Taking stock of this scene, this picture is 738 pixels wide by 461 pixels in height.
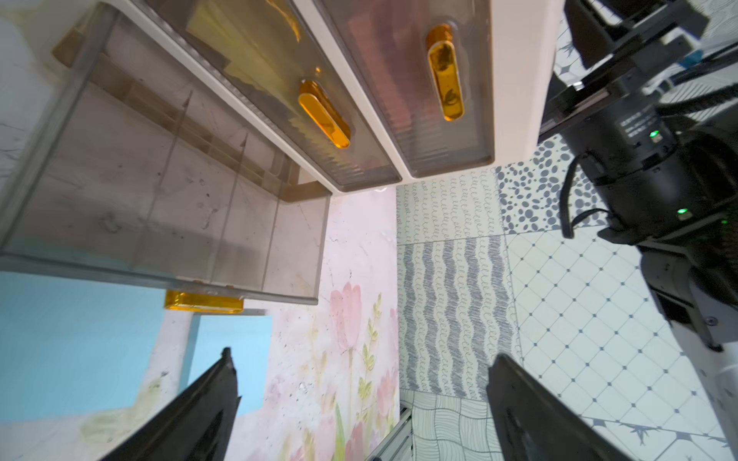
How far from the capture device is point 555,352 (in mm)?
543

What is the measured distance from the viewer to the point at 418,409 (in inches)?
25.00

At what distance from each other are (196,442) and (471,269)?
0.668 meters

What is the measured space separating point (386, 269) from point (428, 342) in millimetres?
229

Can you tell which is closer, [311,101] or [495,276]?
[311,101]

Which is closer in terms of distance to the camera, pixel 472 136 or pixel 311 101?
pixel 311 101

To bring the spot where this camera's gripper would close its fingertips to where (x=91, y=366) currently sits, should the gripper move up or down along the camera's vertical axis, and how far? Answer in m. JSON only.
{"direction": "down", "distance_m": 0.024}

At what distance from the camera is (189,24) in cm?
12.9

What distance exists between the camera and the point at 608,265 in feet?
1.768

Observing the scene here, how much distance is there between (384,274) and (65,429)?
486 mm

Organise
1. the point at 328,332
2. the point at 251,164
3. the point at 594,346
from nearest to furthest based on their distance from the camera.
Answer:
the point at 251,164 < the point at 328,332 < the point at 594,346

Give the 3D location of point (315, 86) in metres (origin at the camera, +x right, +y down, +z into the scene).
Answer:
(-0.029, -0.077, 0.155)

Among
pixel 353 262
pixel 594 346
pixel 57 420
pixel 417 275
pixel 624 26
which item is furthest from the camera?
pixel 417 275

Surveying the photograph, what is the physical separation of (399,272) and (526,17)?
668 mm

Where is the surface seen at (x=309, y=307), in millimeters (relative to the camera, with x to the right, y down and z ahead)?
(-71, 101, 337)

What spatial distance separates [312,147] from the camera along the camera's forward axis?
21.3cm

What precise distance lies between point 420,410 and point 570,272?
17.97 inches

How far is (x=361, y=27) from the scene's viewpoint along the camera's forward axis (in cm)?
12.5

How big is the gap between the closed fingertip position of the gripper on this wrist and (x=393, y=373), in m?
0.539

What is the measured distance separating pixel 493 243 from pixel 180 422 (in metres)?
0.694

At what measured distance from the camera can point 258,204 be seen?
0.279 m

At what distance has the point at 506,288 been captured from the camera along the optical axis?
2.012ft

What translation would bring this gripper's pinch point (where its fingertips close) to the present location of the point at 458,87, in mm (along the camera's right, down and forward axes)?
(51, -120, 44)

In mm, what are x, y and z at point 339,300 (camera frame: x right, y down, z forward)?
(-38, 110, 402)

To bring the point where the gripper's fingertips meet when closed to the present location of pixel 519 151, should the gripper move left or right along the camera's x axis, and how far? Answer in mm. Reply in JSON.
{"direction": "right", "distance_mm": 114}

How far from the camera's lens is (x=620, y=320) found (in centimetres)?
50.9

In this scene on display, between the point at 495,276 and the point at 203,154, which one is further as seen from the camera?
the point at 495,276
